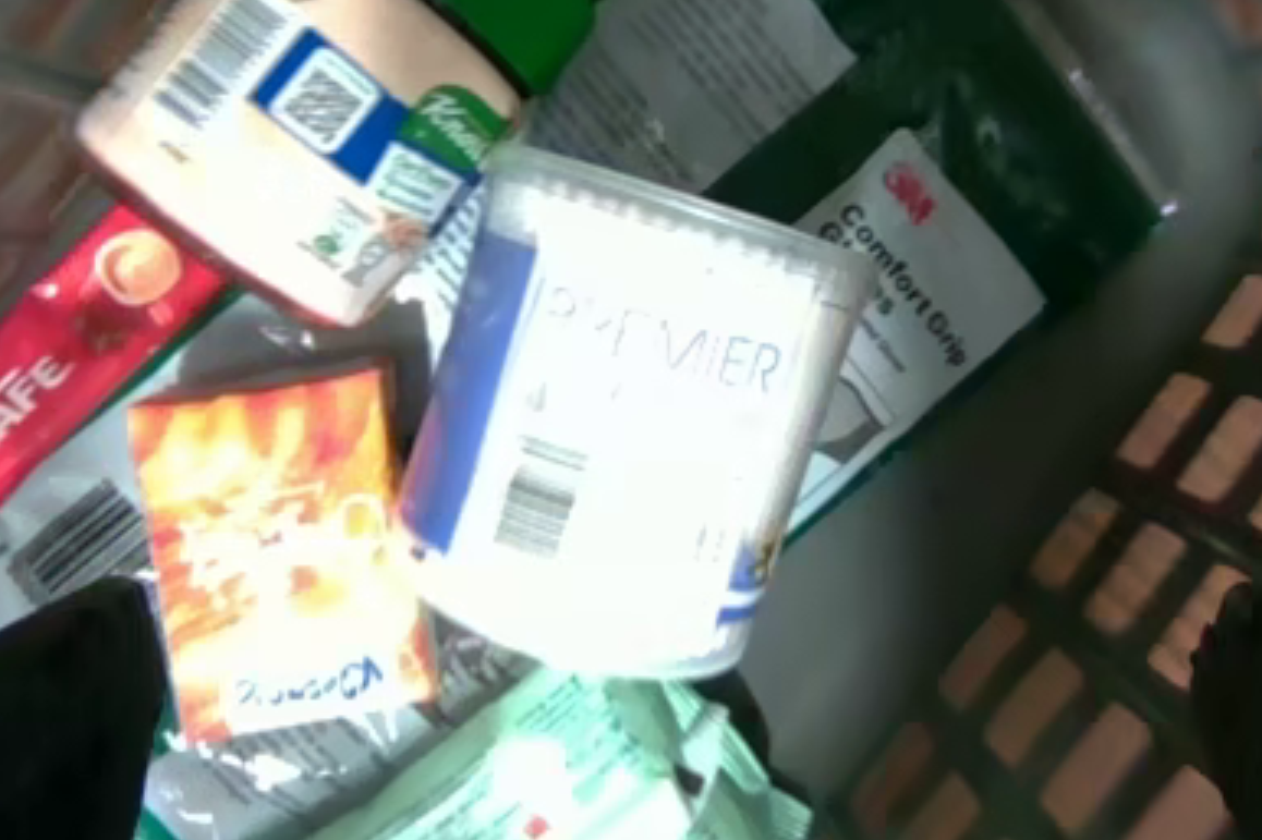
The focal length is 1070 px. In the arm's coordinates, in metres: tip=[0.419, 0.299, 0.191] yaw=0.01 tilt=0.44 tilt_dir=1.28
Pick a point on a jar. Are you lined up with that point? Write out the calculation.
Jar: pixel (295, 129)
Going straight down, the gripper lands at: (608, 447)
Offset right in the image ≈ -0.052 m
Offset up in the image ≈ 0.054 m
Image right, in the arm's axes = (cos(yaw), sin(yaw)) = (cos(0.01), sin(0.01)) = (1.000, 0.010)
Image up, in the arm's axes = (-sin(yaw), cos(yaw)) = (-0.010, 1.000)
Move = offset right × image right + offset up × image up = -0.052 × (1.000, 0.010) + 0.054 × (-0.010, 1.000) = (-0.053, 0.053) m
Goal = tip + move = (0.419, 0.299) + (-0.053, 0.053) = (0.366, 0.352) m
Distance to move = √((-0.053)² + 0.053²) = 0.075 m
Lined up (within 0.02 m)? 0.075 ≥ 0.02, so no
